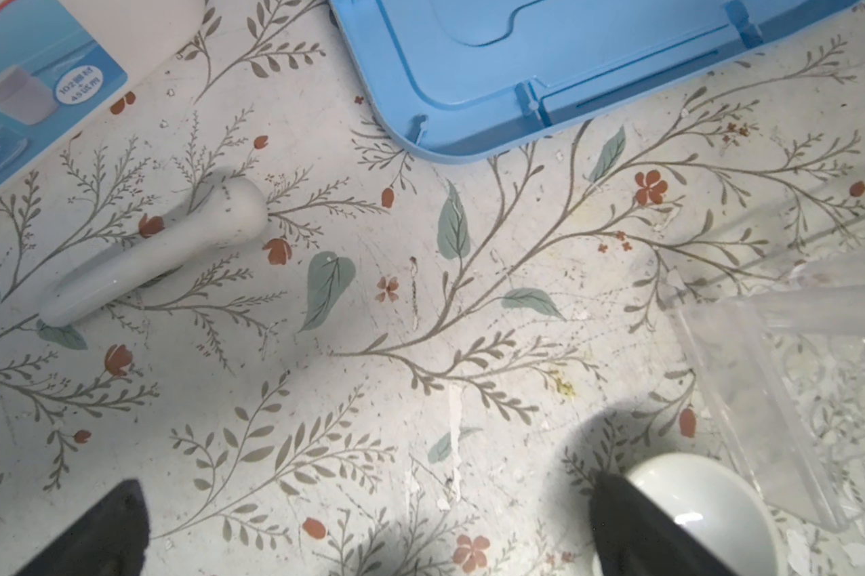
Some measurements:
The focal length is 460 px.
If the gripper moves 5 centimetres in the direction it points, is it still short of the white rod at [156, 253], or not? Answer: yep
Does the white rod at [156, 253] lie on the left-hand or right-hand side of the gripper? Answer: left
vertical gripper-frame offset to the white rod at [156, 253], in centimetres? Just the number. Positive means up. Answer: 0.3
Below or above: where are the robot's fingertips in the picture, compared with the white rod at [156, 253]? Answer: below
